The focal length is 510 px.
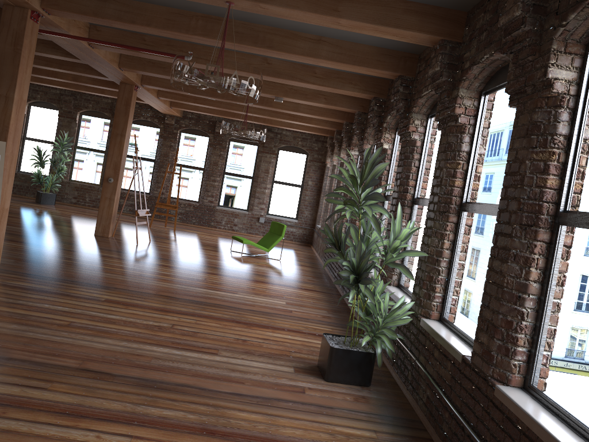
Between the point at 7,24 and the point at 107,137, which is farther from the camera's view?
the point at 107,137

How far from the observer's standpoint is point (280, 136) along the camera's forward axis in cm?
1507

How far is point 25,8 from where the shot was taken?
5724mm

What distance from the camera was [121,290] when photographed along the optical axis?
626 cm

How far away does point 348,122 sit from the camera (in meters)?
10.3

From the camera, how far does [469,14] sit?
174 inches

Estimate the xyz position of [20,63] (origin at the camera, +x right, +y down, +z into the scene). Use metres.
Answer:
(-3.09, -1.51, 5.74)

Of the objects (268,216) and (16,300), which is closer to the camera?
(16,300)

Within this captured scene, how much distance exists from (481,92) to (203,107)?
9672 millimetres

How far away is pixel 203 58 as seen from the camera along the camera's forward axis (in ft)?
13.6

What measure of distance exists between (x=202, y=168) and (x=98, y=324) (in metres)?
10.5

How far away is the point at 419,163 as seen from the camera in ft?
19.2

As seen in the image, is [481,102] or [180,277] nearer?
[481,102]

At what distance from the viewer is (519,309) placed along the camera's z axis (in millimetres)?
2959

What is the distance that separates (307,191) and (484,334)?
12054 mm

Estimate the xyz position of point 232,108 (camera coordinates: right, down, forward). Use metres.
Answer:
(-1.43, -2.04, 11.68)

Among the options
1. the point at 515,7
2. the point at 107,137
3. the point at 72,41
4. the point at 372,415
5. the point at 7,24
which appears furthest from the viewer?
the point at 107,137

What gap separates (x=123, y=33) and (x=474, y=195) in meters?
5.44

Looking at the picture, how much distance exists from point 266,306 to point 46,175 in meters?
10.9

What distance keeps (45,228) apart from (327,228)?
752 cm

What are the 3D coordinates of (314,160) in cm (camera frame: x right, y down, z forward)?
(59, -109, 1513)

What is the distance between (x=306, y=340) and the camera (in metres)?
5.52

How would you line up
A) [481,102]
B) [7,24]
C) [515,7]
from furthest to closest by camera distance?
[7,24], [481,102], [515,7]
